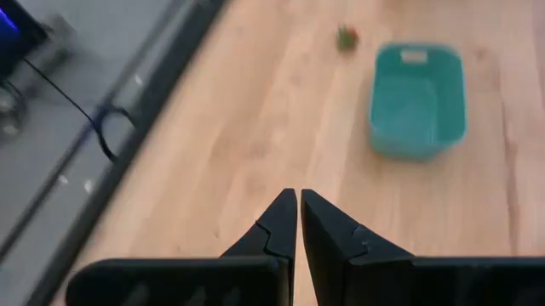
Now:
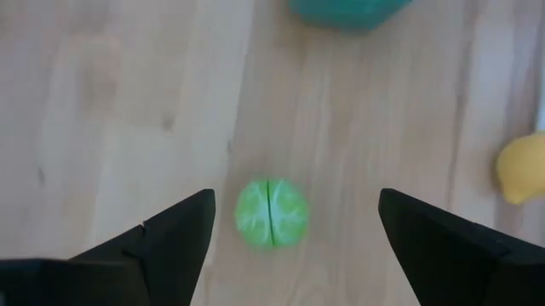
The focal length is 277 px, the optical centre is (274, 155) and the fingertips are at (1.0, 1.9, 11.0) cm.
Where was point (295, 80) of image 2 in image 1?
[375, 192]
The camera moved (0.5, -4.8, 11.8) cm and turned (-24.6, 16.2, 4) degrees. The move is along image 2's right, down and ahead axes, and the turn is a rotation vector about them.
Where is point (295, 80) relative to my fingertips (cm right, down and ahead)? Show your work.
Same point in image 1: (375, 192)
Lens distortion: small
With the camera's turn undone = (375, 192) rotated by (24.6, -16.2, -4) degrees = (292, 67)
Shift in y = 67 - 80 = -13 px
Pixels from centre = 67 - 155 = -88 px
Depth = (focal length * move down - pixels from centre * move ahead) / shift = (277 * (-4.8) - (-88) * 11.8) / (-13) = (-1329.6 - (-1038.4)) / (-13) = -291.2 / (-13) = 22.4 cm
Right of the camera = (x - centre x) * depth / focal length = (295 - 274) * 22.4 / 277 = 1.7 cm
Down from the camera = (y - centre y) * depth / focal length = (80 - 155) * 22.4 / 277 = -6.1 cm
Offset = (right, down, depth) - fingertips = (1.7, -6.1, 22.4) - (1.0, 1.9, 11.0) = (0.7, -8.0, 11.4) cm
Is that point where the fingertips would close? no
